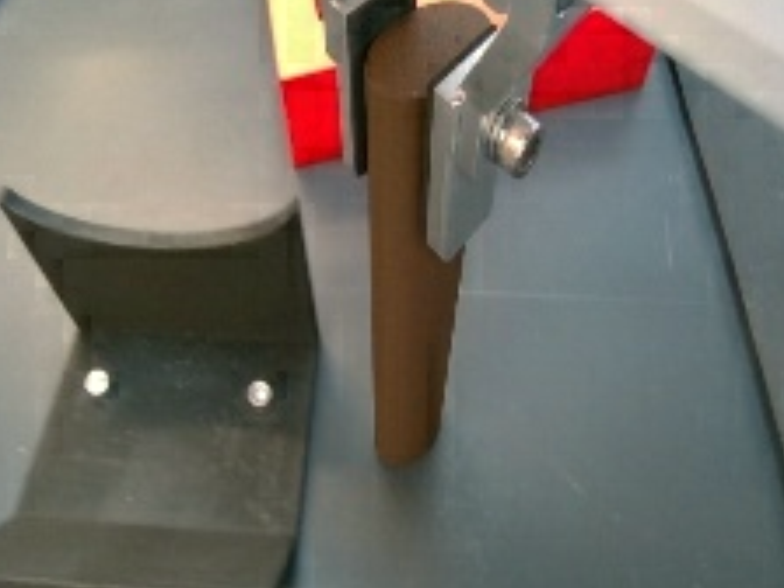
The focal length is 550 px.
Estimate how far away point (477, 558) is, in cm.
22.2
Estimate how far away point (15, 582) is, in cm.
18.4
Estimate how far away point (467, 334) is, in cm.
27.0
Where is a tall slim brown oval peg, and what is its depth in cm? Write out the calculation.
Location: (414, 292)
Edge pixels: (380, 455), (431, 7)
Size in the image = √((431 − 380)² + (455 − 7)²) = 451 px
Actual size ≈ 14.7 cm
Distance from the camera = focal length × actual size ÷ size in the image = 550 × 14.7 ÷ 451 = 17.9 cm
